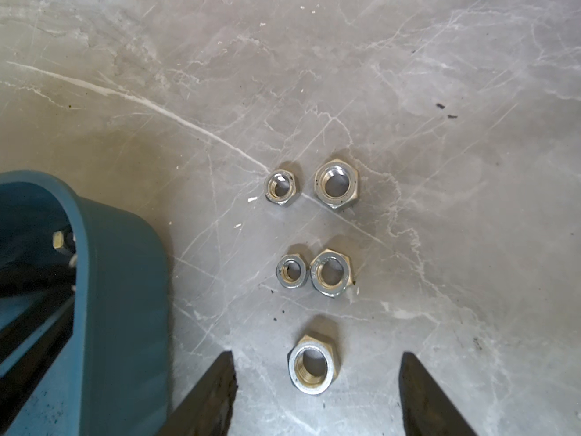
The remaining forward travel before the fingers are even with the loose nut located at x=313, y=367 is 4 centimeters.
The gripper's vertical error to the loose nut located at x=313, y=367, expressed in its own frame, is 5 centimeters down.
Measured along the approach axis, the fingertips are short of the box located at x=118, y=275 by 4 centimeters.
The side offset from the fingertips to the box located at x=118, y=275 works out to 9 centimeters left.
